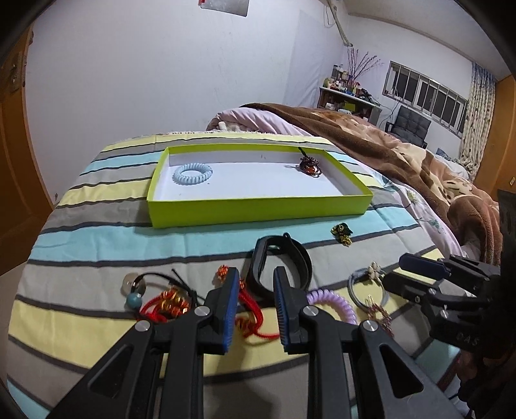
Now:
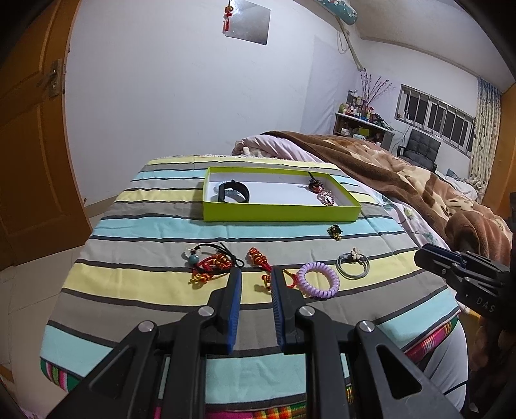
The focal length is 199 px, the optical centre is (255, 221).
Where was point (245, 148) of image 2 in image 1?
[221, 123]
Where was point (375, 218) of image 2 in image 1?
[386, 208]
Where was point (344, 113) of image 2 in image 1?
[329, 87]
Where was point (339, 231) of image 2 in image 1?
[348, 232]
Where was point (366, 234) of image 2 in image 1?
[379, 232]
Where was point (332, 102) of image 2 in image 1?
[316, 76]
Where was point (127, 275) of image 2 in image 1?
[59, 322]
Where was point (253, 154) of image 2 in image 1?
[230, 129]
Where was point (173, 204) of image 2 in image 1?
[118, 204]
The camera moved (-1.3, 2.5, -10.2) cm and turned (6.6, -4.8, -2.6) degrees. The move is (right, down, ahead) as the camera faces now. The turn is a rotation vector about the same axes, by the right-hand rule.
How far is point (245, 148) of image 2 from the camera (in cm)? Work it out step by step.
Match in image 1: (221, 123)
Lens distortion: too large to triangulate
Estimated depth ≈ 83.3 cm
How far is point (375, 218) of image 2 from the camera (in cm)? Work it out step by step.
Match in image 1: (386, 208)
Lens distortion: too large to triangulate
Estimated depth ≈ 35.6 cm
